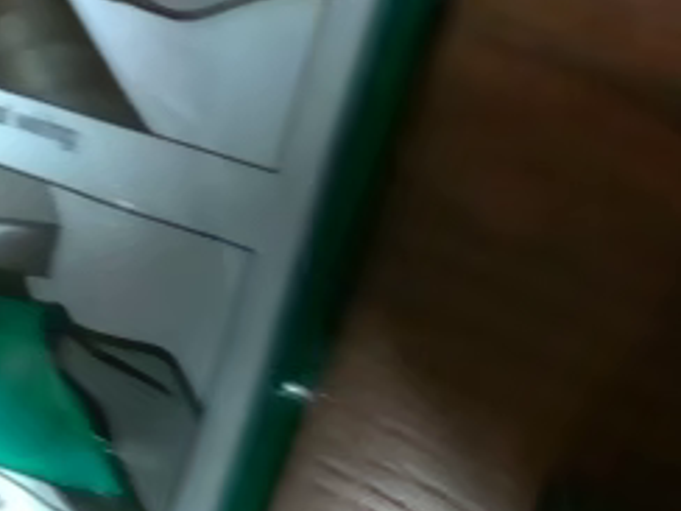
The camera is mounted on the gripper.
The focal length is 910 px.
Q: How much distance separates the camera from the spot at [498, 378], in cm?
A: around 10.5 cm
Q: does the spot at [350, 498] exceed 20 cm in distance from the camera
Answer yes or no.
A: no
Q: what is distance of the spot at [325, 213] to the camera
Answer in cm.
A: around 10.6 cm
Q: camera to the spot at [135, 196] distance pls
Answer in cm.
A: around 11.0 cm
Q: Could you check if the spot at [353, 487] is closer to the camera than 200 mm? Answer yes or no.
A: yes
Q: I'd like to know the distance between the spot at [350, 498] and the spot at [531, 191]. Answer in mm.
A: around 41 mm
